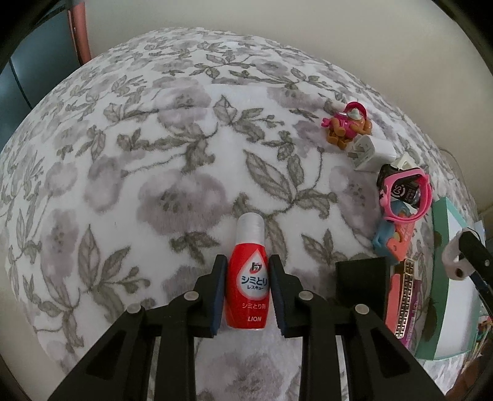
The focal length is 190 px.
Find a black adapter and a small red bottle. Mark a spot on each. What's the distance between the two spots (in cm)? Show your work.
Black adapter: pixel (362, 281), depth ≈ 10.7 cm
Small red bottle: pixel (248, 284), depth ≈ 9.8 cm
Gap in the image plane ≈ 7.9 cm
Depth gap = 10.7 − 9.8 = 0.9 cm
Straight-line distance = √(gap in the image plane² + depth gap²) = √(7.9² + 0.9²) = 8.0 cm
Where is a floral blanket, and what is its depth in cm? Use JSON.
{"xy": [153, 185], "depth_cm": 14.3}
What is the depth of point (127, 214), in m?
0.13
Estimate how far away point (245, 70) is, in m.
0.24
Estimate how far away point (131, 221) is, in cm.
12.9
